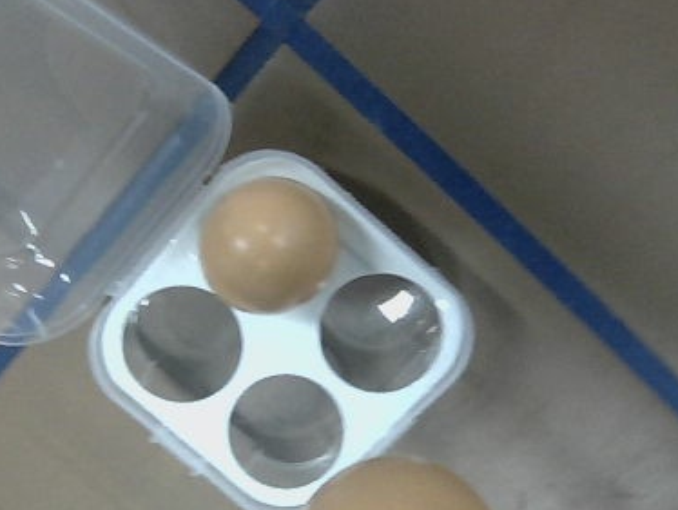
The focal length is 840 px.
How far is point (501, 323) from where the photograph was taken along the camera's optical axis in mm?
302

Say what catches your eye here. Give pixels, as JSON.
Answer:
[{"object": "clear four-well egg tray", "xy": [283, 340]}]

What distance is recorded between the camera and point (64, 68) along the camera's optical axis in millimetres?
285

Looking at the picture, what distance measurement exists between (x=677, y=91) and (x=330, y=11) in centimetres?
11.7

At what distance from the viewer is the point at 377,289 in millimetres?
289

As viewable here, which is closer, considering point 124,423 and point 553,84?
point 553,84

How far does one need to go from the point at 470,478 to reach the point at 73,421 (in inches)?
5.99

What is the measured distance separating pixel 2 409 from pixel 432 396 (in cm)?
16.4

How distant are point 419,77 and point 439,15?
0.020m

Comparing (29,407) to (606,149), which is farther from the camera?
(29,407)

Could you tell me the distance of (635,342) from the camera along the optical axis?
302mm

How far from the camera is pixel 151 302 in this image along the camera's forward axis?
289 mm

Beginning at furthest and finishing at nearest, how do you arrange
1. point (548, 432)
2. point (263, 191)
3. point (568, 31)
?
point (548, 432)
point (568, 31)
point (263, 191)

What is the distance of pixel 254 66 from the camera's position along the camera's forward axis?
286 mm

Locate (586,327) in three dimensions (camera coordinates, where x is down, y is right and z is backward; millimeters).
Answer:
(26, 88, -301)

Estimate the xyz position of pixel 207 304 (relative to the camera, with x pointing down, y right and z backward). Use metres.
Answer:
(0.017, -0.046, -0.292)

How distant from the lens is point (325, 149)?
0.291 meters

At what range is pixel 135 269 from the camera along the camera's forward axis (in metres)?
0.268
